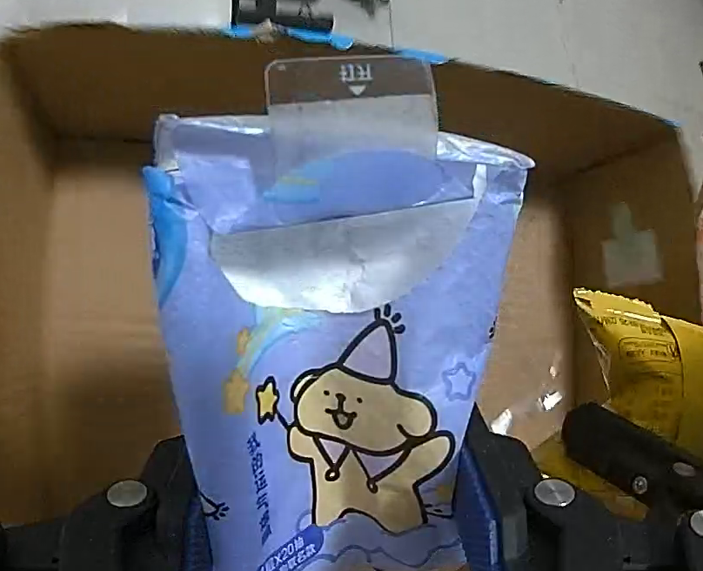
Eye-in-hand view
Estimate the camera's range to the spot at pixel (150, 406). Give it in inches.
Close to 9.8 inches.
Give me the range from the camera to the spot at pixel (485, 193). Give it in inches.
About 3.9 inches from the camera.
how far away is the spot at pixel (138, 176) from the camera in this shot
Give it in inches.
Around 10.0 inches.
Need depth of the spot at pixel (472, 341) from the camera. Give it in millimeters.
95 millimeters, roughly.
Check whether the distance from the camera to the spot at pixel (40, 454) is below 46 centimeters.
Yep.
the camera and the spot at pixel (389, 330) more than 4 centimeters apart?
Yep.
